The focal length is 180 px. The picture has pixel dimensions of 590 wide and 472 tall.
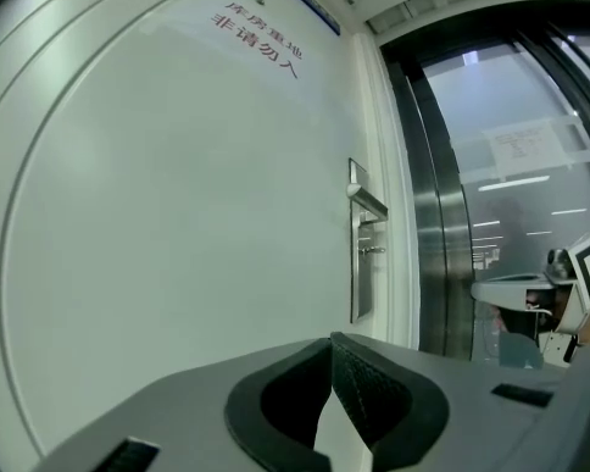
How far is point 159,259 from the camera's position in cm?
14.7

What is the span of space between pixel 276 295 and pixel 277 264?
0.039 meters

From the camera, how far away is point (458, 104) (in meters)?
0.601

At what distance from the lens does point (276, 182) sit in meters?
0.242

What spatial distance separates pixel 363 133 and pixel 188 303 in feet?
1.752

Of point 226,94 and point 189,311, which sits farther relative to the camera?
point 226,94

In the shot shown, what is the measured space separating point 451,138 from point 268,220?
975mm

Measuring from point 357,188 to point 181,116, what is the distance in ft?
0.759

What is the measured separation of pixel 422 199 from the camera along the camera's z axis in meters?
0.623

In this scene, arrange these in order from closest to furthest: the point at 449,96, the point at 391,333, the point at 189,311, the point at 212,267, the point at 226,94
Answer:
the point at 189,311 < the point at 212,267 < the point at 226,94 < the point at 391,333 < the point at 449,96

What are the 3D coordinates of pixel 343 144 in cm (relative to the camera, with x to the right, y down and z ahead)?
(9.9, -20.1, 36.9)

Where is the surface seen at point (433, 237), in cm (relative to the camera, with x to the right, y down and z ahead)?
(53.4, -0.2, 58.9)

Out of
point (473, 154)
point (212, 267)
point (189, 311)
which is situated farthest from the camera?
point (473, 154)

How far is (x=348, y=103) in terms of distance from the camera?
16.58 inches

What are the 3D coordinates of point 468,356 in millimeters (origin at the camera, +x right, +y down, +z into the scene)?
(635, 458, 415)

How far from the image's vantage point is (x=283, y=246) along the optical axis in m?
0.235

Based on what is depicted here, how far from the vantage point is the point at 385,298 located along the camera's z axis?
1.125 feet

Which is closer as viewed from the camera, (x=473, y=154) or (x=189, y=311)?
(x=189, y=311)

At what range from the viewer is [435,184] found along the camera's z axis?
64.7 cm

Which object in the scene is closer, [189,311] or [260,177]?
[189,311]

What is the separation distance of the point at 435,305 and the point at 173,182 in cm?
78.1

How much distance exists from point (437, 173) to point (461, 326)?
66.7cm

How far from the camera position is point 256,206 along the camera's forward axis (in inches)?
8.64
